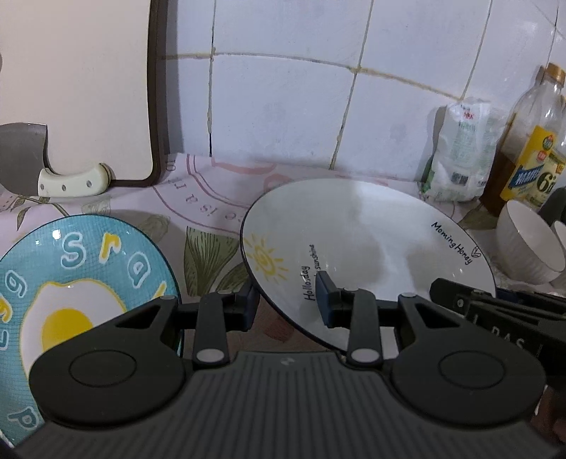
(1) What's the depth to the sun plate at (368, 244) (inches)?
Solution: 8.0
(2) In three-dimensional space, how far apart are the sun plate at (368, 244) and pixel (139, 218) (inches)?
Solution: 8.0
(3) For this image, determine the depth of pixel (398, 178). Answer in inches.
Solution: 13.3
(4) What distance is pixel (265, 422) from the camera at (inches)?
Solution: 1.6
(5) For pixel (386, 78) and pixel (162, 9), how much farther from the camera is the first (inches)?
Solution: 2.9
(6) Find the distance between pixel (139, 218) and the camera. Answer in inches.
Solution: 8.7
